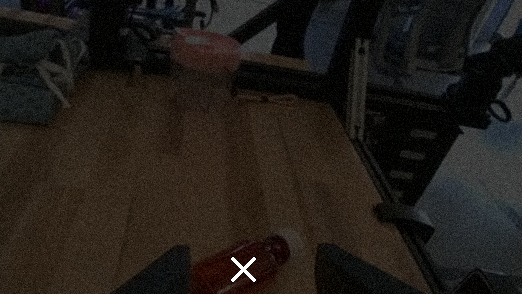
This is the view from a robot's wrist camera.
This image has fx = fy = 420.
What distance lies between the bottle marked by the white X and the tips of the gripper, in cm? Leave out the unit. 21.3
